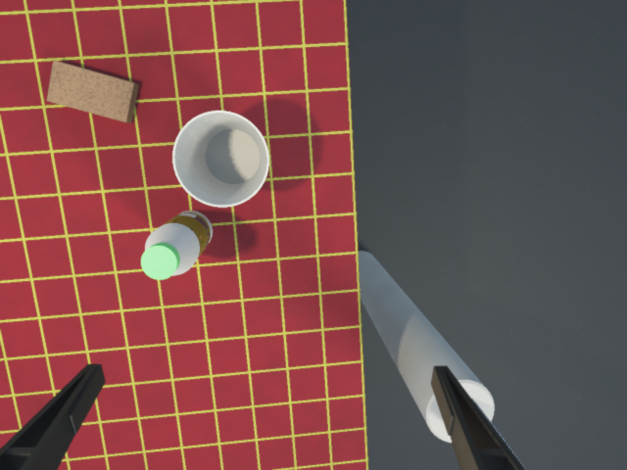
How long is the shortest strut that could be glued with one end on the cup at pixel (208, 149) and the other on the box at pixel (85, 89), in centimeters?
8.1
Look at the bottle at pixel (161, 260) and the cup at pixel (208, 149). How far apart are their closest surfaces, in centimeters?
3.3
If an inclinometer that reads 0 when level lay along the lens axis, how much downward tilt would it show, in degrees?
78
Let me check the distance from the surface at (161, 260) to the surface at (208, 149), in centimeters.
16.8
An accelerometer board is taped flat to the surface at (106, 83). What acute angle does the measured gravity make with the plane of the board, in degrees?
90
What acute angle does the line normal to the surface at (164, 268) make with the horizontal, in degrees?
90
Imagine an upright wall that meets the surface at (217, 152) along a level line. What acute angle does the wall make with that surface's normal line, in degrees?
0
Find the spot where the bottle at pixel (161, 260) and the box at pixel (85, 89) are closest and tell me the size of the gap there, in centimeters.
11.1
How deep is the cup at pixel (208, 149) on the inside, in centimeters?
10.3
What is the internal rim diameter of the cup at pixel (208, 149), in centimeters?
8.3
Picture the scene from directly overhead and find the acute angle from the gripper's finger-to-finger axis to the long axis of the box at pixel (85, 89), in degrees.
15
